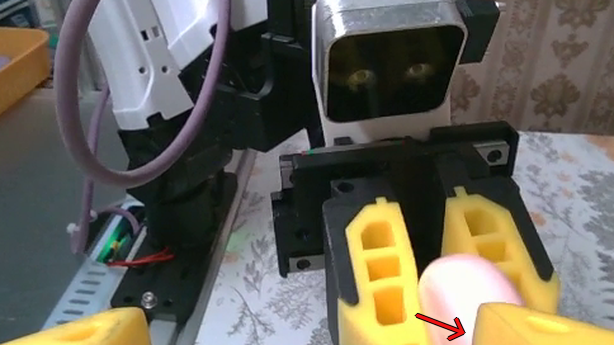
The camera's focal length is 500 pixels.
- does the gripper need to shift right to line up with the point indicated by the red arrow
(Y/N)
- Y
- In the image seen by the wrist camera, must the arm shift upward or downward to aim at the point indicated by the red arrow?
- Down
